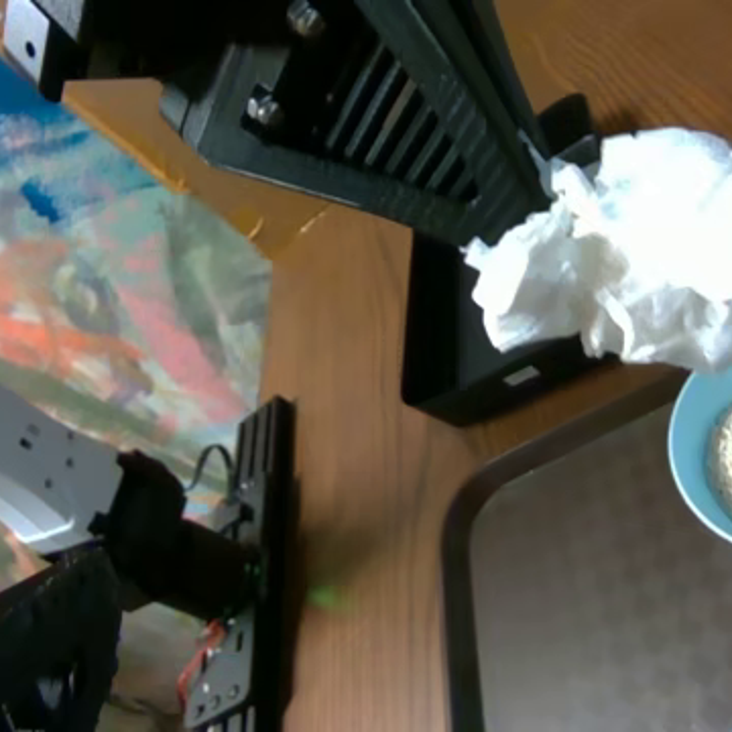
Tell me whether the black tray at (604, 633) is left or right of the end effector.
Answer:
Right.
Is the gripper going to be short of the black tray at (604, 633) even after moving 300 millimeters in the direction it points? (yes/no)
Answer:
No.
In the eye-in-hand camera, how far vertically is the black tray at (604, 633) from the gripper's approach line in millimeters?
Answer:
Down by 185 millimeters.
